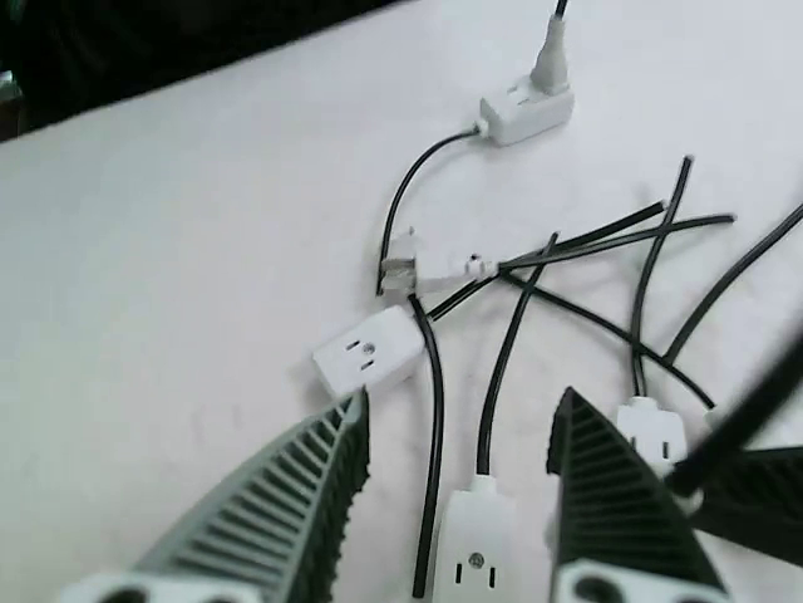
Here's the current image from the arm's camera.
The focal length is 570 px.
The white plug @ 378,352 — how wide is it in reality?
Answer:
About 0.031 meters.
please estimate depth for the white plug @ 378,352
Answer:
Maybe 0.249 meters.
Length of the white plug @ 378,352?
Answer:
Roughly 0.047 meters at its longest.
